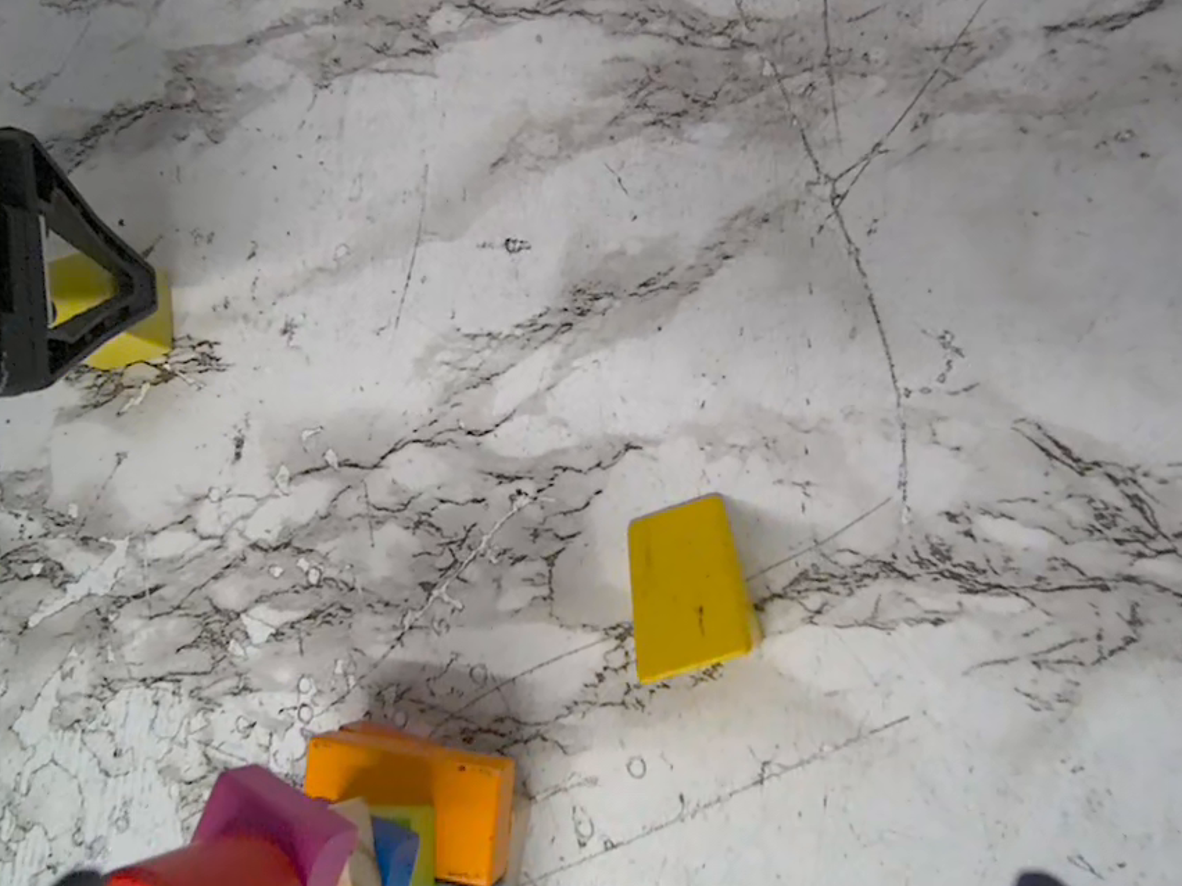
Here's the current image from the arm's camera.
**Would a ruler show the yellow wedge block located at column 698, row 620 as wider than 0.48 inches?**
yes

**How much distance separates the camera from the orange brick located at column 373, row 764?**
10.1 inches or so.

